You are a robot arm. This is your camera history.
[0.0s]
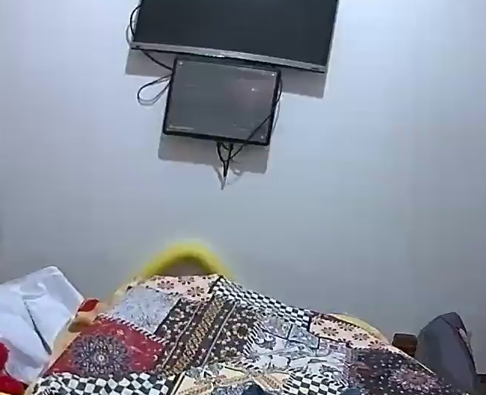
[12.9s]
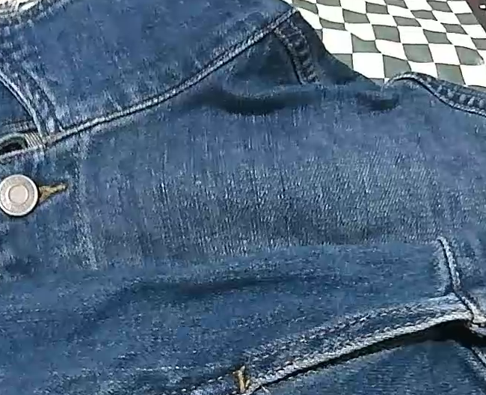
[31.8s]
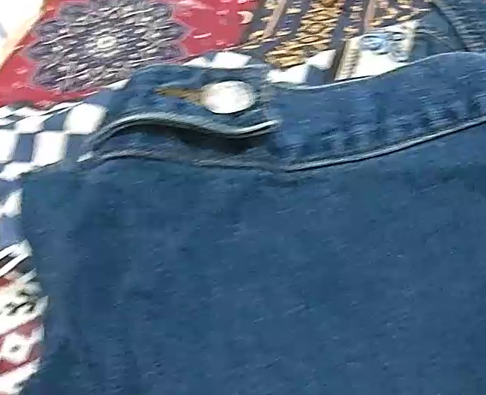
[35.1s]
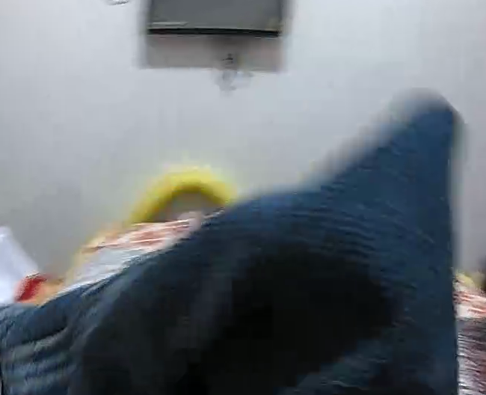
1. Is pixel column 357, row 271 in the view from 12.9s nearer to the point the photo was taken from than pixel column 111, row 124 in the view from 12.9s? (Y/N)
Y
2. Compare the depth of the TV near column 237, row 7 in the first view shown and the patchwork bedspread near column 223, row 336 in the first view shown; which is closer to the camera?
In the depth comparison of the TV near column 237, row 7 in the first view shown and the patchwork bedspread near column 223, row 336 in the first view shown, the closer one is the patchwork bedspread.
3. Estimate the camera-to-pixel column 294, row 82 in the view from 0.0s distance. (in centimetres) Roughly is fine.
The distance between the lens and pixel column 294, row 82 in the view from 0.0s is 176 centimetres.
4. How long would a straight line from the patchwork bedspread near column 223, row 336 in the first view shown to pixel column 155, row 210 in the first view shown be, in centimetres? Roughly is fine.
A straight line from the patchwork bedspread near column 223, row 336 in the first view shown to pixel column 155, row 210 in the first view shown would be 98 centimetres long.
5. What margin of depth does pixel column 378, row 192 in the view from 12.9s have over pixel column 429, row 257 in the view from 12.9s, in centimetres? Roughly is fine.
Taking pixel column 429, row 257 in the view from 12.9s as the reference, pixel column 378, row 192 in the view from 12.9s is farther away by 2 centimetres.
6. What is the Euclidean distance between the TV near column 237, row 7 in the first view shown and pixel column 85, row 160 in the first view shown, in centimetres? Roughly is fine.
Between the TV near column 237, row 7 in the first view shown and pixel column 85, row 160 in the first view shown, the distance is 82 centimetres.
